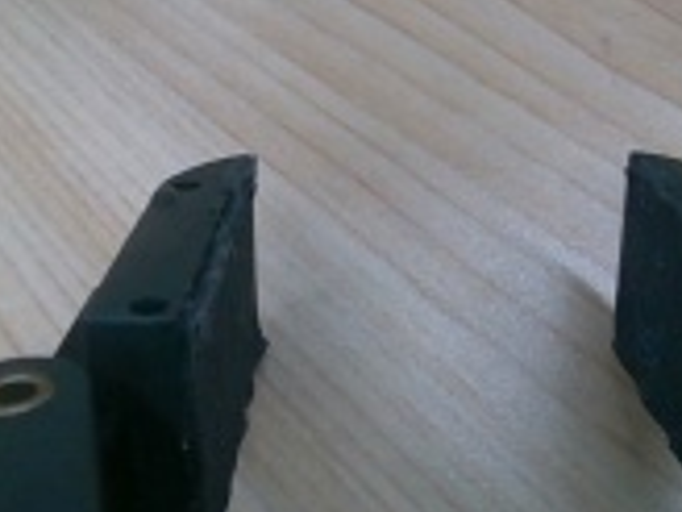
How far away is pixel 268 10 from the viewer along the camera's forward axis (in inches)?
5.23

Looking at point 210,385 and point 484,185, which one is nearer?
point 210,385

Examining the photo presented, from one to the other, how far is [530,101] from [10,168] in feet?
0.234

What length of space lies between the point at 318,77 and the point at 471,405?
51mm

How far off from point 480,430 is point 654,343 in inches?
1.03

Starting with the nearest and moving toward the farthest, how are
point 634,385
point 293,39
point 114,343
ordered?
point 114,343
point 634,385
point 293,39

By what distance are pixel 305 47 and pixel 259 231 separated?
30 mm

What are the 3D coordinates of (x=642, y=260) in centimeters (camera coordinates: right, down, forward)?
(2.9, 0.0, 8.7)

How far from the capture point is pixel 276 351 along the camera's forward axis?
0.360 feet

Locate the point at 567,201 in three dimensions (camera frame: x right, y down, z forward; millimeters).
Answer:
(30, -7, 118)

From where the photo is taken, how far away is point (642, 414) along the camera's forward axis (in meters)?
0.105

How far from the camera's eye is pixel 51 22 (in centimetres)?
13.3

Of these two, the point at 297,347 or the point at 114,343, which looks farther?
the point at 297,347

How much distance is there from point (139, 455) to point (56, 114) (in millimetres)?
71

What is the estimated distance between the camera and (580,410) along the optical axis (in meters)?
0.106

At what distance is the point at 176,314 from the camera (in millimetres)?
66

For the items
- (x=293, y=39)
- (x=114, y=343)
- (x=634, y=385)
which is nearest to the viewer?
(x=114, y=343)

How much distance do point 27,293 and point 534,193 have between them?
6.6 cm

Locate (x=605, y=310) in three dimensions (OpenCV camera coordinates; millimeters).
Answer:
(32, 6, 111)

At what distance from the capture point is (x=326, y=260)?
11.5 centimetres

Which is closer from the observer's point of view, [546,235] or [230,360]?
[230,360]

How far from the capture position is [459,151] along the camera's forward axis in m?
0.121

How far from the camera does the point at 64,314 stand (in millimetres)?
112
